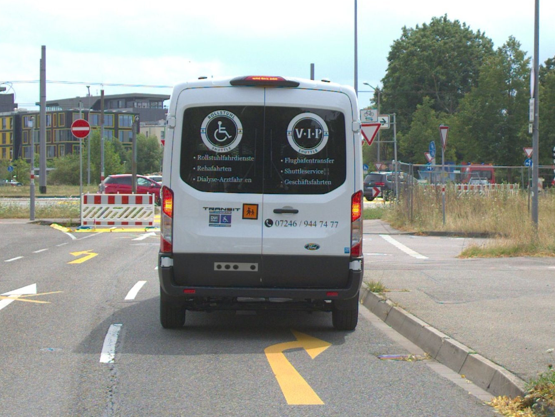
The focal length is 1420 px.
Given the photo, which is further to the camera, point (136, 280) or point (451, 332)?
point (136, 280)

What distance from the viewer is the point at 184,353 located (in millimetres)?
12571

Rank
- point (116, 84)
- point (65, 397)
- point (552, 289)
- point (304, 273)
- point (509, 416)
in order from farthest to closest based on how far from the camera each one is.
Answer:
point (116, 84) > point (552, 289) > point (304, 273) > point (65, 397) > point (509, 416)

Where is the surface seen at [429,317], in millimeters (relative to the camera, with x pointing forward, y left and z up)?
(14393, -1537, -1098)

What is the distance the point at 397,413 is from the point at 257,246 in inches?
143

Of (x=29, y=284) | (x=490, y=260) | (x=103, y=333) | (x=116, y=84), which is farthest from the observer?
(x=116, y=84)

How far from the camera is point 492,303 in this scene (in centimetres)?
1582

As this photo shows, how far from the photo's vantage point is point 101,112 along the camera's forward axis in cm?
4466

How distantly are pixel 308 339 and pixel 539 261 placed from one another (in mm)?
10752

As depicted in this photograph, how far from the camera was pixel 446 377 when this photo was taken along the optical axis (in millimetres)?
11413

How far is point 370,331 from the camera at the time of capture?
14366mm

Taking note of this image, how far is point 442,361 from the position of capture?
12.4 m

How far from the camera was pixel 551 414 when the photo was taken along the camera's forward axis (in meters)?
8.95

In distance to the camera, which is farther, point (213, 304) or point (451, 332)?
point (213, 304)

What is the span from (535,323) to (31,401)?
228 inches

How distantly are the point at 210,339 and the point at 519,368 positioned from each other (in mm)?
3764

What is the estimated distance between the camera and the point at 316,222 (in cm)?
1307

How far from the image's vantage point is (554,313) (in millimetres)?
14779

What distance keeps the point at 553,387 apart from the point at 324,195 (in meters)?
4.07

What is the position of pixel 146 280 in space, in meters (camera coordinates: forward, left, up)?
(20.37, 1.87, -1.01)

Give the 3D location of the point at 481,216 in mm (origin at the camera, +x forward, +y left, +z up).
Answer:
(40486, -5819, -225)

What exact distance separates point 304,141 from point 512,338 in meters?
2.59

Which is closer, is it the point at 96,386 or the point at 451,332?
the point at 96,386
